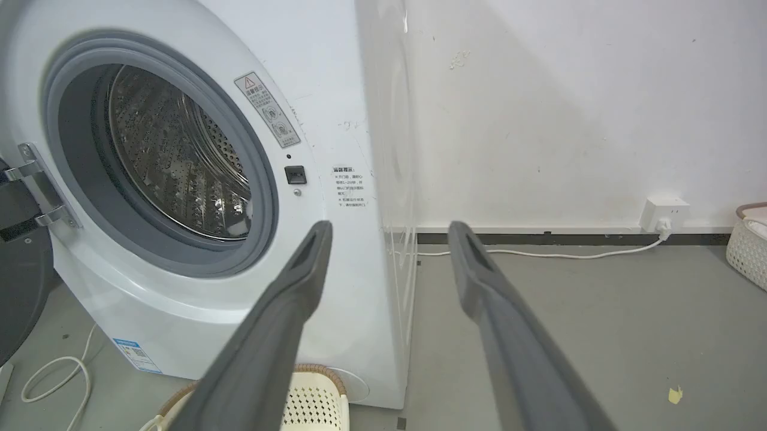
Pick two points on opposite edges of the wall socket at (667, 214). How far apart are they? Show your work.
Actual span: about 11.9 cm
Endpoints: (642, 214), (688, 214)
Span in the image = 688 - 642 = 46 px
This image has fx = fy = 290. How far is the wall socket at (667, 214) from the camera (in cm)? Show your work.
Distance from the camera = focal length * actual span / span in the image = 290 * 11.9 / 46 = 75.0 cm
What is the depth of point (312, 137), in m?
0.293
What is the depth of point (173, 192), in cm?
57.4
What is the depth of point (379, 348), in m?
0.438
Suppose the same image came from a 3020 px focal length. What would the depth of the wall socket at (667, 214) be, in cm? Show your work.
Distance from the camera = focal length * actual span / span in the image = 3020 * 11.9 / 46 = 781.3 cm
